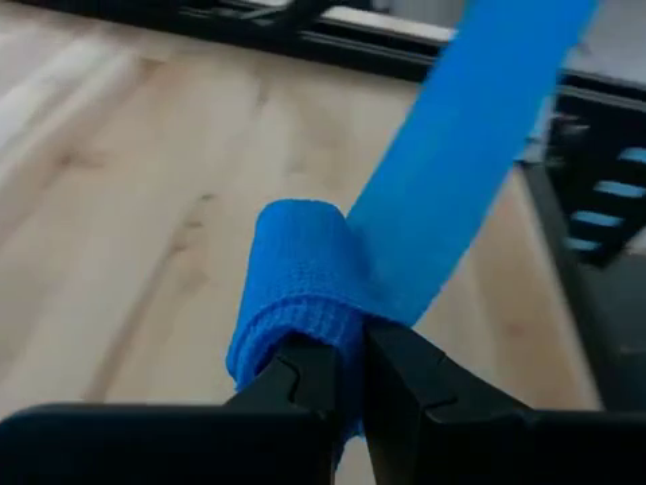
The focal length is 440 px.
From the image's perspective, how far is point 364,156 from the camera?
0.340m

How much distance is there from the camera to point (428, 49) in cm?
46.3

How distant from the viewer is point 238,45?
17.26 inches

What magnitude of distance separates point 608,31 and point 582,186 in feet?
11.300

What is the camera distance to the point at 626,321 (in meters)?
1.294

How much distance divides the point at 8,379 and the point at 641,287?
167.7 centimetres

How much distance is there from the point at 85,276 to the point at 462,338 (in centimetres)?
20.2

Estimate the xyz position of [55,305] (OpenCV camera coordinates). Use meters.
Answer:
(-0.132, 0.031, 0.207)

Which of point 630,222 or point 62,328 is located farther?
point 630,222

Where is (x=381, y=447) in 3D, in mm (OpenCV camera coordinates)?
(10, 37, 79)

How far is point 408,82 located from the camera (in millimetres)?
444

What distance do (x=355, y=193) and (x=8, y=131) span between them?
245mm

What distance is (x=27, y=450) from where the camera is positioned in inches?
1.33

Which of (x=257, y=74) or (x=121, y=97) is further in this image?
(x=257, y=74)

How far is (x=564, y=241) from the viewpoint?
307 mm

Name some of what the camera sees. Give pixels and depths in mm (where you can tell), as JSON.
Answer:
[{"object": "bandage", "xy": [304, 259], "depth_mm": 107}, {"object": "flat strip", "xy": [479, 150]}]

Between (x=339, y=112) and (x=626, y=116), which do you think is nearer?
(x=339, y=112)

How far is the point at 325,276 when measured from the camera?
99mm
